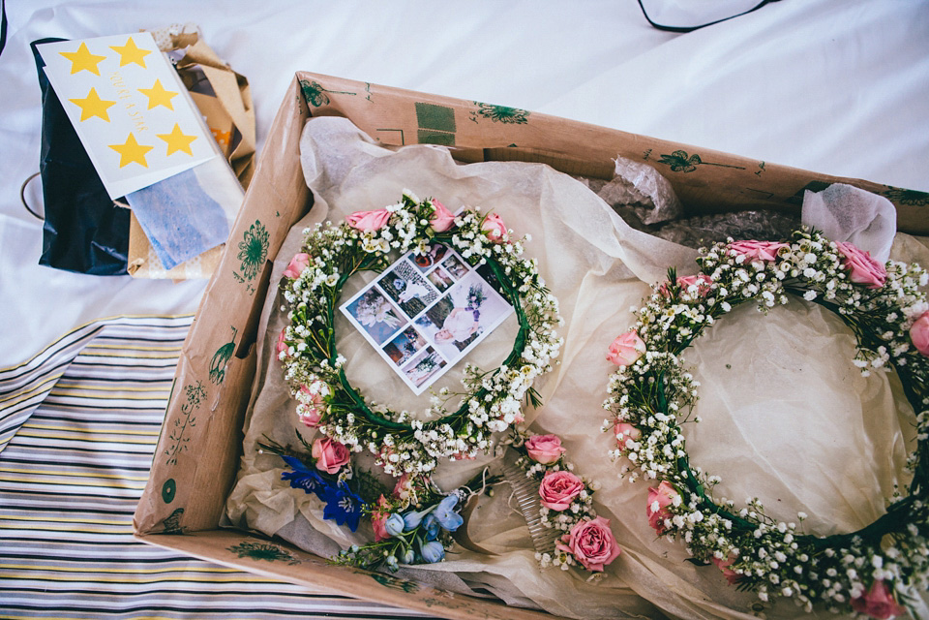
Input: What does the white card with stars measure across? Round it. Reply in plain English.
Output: Somewhere near 10 cm.
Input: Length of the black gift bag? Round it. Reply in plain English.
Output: Looks like 22 cm.
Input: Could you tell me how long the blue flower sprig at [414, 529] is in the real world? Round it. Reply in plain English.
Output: 13 cm, roughly.
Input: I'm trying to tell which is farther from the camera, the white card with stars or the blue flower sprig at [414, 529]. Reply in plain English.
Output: The white card with stars, I'd say.
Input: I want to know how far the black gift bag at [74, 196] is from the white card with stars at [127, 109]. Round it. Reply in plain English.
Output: It's about 9 cm.
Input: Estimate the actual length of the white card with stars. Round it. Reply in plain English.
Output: I make the white card with stars about 15 cm.
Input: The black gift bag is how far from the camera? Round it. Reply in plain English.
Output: About 53 cm.
